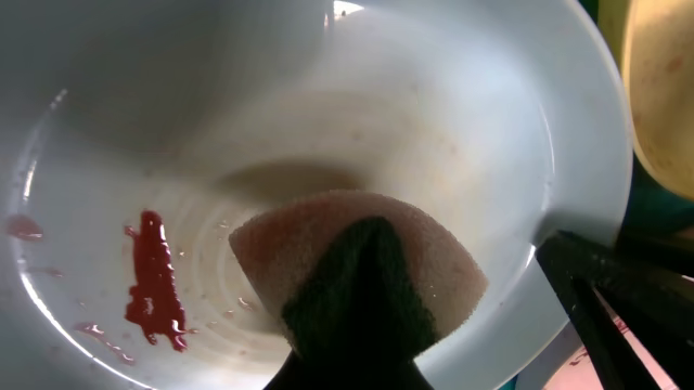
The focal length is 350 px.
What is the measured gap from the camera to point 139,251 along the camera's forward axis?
95 mm

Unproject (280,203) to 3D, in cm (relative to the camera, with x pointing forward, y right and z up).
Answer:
(9.8, -1.9, -0.2)

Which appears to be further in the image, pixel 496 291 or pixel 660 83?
pixel 496 291

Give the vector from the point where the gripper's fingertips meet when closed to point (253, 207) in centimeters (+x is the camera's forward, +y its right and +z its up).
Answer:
(0.1, -2.5, 3.1)

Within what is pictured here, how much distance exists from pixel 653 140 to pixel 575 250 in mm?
45

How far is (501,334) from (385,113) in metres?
0.11

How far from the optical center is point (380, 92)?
0.292 ft

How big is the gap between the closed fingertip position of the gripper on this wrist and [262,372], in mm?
52

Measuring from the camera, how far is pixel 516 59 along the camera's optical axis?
0.09 metres

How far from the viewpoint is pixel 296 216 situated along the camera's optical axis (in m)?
0.08

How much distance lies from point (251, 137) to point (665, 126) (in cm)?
13.1

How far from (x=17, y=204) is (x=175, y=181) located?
1.35 inches

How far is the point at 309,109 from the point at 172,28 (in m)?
0.03

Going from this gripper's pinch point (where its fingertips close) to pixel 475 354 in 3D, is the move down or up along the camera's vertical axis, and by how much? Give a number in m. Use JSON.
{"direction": "down", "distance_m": 0.032}

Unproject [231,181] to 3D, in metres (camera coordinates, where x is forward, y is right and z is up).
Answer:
(0.093, -0.031, 0.004)

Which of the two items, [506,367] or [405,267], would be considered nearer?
[405,267]

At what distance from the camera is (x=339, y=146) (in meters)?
0.09

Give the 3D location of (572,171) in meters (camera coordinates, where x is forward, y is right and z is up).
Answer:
(0.110, 0.070, 0.008)

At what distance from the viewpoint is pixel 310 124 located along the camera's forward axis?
89 mm

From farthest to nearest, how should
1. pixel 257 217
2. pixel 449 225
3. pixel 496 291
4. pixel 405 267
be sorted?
pixel 496 291
pixel 449 225
pixel 257 217
pixel 405 267

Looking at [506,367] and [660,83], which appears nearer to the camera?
[660,83]

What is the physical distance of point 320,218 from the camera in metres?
0.08

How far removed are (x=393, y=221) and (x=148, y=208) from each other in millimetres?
63

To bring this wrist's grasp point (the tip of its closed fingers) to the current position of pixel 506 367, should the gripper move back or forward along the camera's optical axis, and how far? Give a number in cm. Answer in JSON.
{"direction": "forward", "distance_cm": 4.8}

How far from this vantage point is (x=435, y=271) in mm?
77

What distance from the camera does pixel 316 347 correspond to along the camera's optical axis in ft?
0.22

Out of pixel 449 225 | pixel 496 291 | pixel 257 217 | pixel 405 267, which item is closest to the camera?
pixel 405 267
